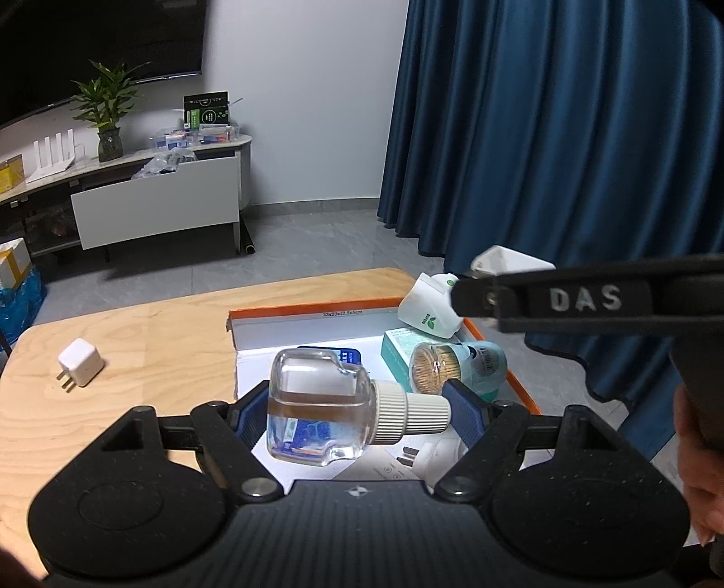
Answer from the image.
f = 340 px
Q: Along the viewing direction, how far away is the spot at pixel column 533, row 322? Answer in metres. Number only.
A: 0.087
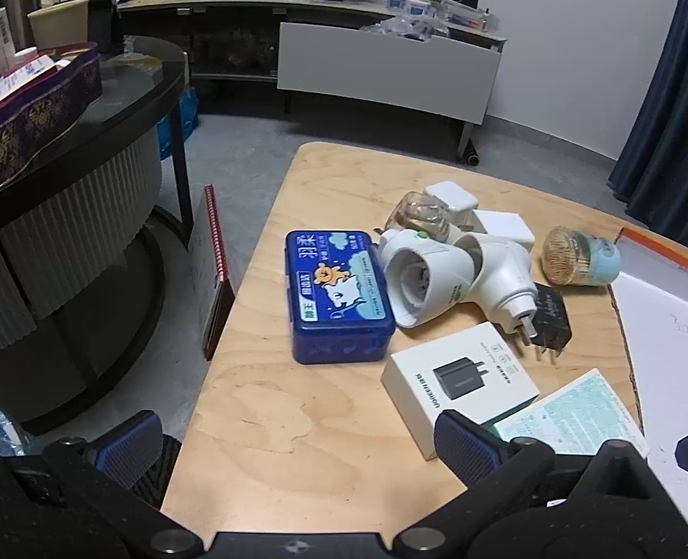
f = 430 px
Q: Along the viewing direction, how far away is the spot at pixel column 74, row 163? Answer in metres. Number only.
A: 0.306
